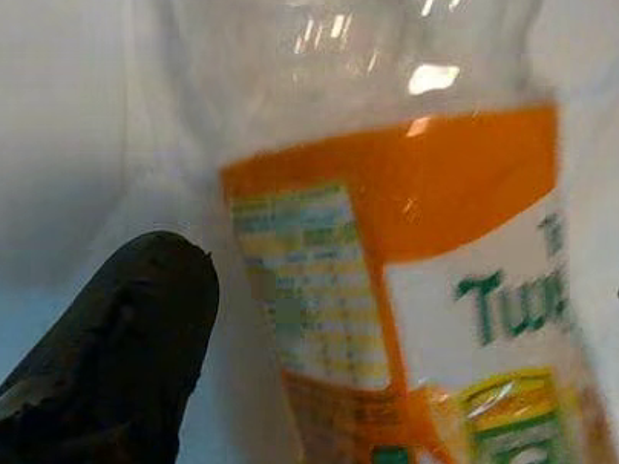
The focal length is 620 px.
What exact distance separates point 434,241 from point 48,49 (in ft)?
0.238

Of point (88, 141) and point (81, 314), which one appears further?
point (88, 141)

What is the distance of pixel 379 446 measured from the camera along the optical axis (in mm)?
93

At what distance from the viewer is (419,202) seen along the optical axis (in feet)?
0.283

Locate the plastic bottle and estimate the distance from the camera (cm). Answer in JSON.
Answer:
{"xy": [405, 288], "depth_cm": 8.8}

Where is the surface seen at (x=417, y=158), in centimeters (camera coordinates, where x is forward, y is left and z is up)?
(8.6, -1.5, 1.0)

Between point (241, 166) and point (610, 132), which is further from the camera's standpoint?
point (610, 132)

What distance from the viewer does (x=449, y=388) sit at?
9.0 centimetres

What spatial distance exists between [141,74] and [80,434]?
68 mm

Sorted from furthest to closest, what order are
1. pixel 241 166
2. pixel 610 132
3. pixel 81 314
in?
1. pixel 610 132
2. pixel 241 166
3. pixel 81 314

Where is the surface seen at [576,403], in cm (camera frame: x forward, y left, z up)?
(9.6, -4.3, -2.8)

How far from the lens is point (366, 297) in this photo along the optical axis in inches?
3.50

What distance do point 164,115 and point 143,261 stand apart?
0.035m

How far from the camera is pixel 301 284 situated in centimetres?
9.3

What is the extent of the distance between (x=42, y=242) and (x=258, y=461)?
5.7 cm

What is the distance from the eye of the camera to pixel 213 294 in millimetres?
104

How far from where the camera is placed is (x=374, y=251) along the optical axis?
3.44 inches

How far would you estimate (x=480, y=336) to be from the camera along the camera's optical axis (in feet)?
0.294
